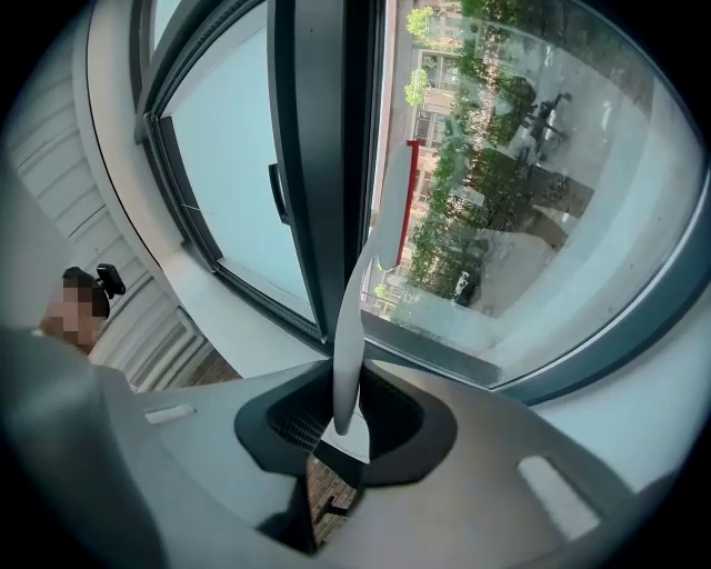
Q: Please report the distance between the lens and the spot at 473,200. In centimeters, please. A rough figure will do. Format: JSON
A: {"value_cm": 21}
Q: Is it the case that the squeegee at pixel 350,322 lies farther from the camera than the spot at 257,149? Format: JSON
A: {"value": false}
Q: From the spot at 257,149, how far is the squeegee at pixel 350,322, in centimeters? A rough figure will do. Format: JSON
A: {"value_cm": 39}
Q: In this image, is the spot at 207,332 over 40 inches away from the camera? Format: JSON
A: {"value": false}
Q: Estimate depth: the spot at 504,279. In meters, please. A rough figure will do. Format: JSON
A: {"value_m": 0.25}
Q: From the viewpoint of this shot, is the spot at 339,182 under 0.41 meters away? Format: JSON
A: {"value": true}
